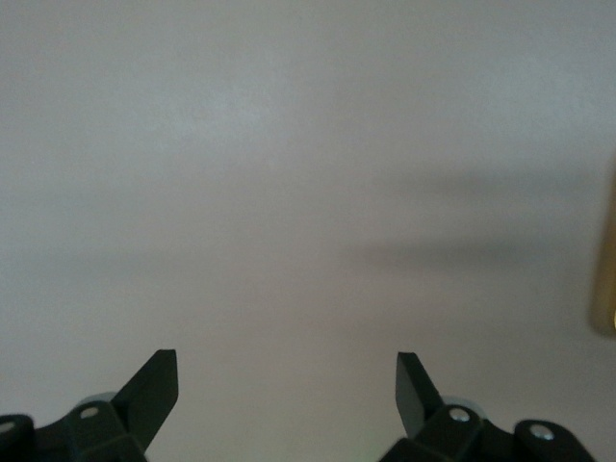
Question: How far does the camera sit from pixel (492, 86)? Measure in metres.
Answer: 0.424

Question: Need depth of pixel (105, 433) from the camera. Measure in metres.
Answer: 0.094

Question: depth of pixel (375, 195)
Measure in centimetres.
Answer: 46.9

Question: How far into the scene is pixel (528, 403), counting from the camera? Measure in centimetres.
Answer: 51.2

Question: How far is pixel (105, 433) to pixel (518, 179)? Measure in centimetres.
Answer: 47.7

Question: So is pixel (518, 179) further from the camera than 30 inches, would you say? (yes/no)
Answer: No.

